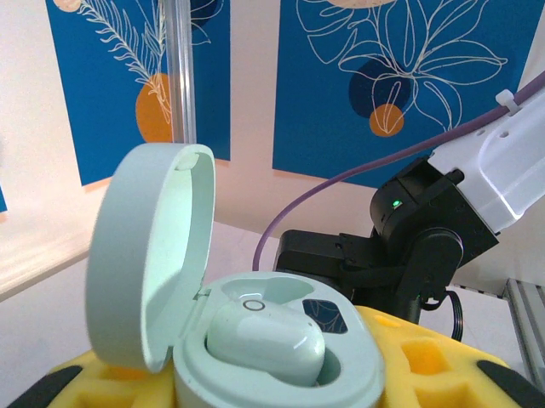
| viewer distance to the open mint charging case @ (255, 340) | 6 centimetres |
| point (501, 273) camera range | 62 centimetres |
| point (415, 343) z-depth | 7 centimetres |
